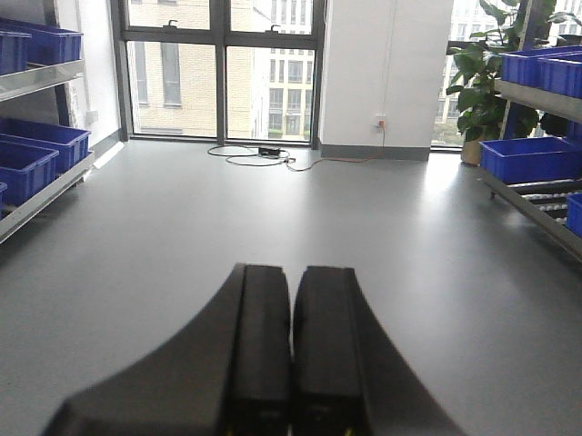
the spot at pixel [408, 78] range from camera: 340 cm
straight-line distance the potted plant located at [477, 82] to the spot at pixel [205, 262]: 256 cm
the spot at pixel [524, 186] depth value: 241 cm
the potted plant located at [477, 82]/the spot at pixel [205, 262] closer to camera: the spot at pixel [205, 262]
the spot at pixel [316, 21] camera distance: 349 cm
